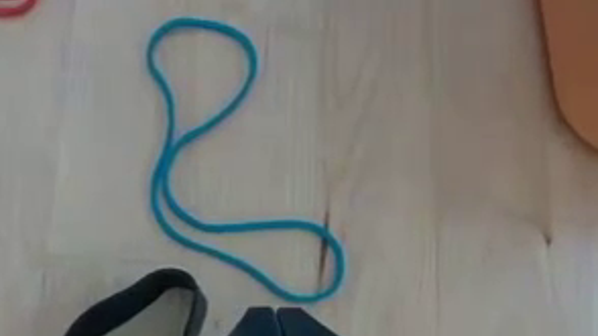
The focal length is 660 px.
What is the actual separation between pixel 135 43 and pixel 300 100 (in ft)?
0.216

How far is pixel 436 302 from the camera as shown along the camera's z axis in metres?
0.244

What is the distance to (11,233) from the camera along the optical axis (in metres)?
0.210

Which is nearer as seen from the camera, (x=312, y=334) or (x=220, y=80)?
(x=312, y=334)

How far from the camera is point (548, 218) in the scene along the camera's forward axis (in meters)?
0.268

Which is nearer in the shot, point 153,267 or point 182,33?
point 153,267

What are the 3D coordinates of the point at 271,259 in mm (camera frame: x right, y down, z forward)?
(-10, 32, 232)

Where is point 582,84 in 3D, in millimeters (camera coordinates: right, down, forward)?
(101, -30, 262)

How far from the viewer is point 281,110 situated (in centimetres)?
25.3

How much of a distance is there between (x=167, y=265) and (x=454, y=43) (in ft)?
0.486

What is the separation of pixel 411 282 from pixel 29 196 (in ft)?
0.456

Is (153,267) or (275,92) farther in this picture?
(275,92)

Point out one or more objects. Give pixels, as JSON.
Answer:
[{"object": "black band", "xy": [129, 332]}, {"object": "blue band", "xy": [169, 155]}]

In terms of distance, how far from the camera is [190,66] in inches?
9.78

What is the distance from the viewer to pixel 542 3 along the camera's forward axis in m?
0.292

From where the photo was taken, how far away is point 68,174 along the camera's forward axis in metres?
0.222

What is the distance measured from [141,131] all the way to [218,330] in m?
0.076

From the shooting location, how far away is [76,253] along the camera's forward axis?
214mm
